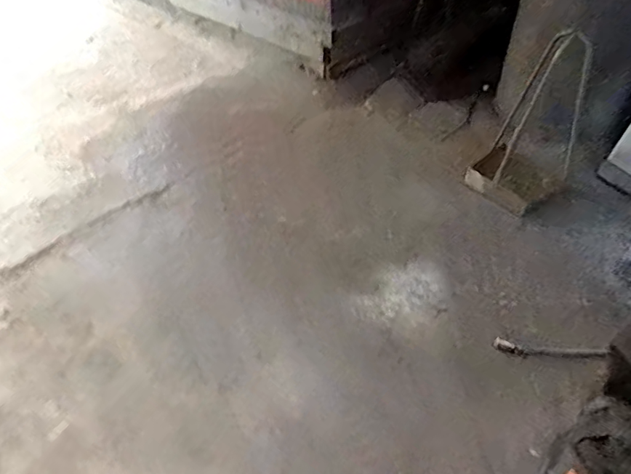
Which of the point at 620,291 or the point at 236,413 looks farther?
the point at 620,291

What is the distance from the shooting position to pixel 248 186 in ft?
5.43

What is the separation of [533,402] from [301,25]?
5.301ft

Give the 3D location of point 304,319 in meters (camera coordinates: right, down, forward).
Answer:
(-0.029, 0.216, 1.272)

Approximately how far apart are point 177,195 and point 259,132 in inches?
22.47

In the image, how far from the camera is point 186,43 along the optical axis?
2.40 m

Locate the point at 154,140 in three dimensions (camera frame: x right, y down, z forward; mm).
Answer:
(-614, -367, 1855)

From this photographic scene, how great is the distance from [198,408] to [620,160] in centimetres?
148.1

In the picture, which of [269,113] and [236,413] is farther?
[269,113]

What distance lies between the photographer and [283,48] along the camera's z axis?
7.177 ft

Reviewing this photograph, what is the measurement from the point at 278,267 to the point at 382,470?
2.048 ft

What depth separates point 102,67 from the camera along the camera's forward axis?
230.4cm

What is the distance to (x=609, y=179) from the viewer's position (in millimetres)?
1632

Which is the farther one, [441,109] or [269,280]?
[441,109]

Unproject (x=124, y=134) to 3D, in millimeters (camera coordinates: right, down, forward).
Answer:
(-731, -394, 1863)

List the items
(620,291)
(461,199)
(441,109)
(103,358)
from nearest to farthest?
1. (103,358)
2. (620,291)
3. (461,199)
4. (441,109)

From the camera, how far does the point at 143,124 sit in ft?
6.22

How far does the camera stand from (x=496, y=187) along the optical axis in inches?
62.50

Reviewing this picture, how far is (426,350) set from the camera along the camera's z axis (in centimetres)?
123.6

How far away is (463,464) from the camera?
1032 mm

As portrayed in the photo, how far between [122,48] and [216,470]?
82.23 inches

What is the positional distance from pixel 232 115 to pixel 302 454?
1432mm

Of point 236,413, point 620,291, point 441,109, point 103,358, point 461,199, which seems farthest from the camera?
point 441,109
